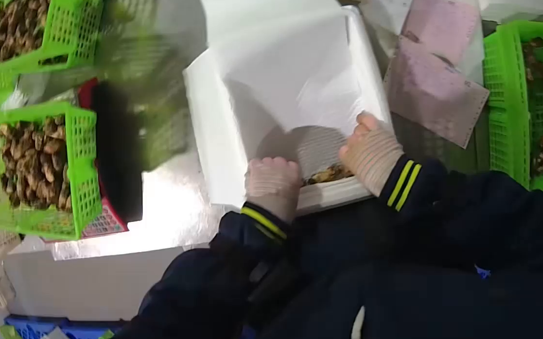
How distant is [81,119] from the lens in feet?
1.324

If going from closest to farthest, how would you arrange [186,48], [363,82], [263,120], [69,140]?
[69,140]
[363,82]
[263,120]
[186,48]

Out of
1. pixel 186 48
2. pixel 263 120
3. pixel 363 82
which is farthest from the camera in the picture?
pixel 186 48

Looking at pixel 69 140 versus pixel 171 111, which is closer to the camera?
pixel 69 140

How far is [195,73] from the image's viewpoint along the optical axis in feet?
1.591

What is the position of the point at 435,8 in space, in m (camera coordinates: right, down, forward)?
(0.324, -0.330, 0.474)

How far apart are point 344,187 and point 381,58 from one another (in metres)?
0.257

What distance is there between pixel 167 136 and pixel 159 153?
0.038 m

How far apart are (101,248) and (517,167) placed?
2.974ft

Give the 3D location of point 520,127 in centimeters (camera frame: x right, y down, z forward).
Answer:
(43.6, -7.8, 38.7)

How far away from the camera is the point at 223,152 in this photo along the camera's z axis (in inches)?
19.15

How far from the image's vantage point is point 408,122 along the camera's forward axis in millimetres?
534

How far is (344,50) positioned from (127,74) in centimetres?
41.6

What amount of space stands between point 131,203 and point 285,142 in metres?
0.341

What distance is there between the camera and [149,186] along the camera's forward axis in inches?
23.01

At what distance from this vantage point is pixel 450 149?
539mm

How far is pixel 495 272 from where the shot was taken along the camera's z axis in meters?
0.253

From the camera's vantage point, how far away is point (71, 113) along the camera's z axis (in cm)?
36.8

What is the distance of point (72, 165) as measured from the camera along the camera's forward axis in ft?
1.216

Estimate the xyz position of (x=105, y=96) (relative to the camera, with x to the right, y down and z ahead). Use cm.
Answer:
(-33.6, -14.8, 52.4)

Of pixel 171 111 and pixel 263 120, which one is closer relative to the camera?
pixel 263 120

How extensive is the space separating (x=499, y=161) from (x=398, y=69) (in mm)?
292
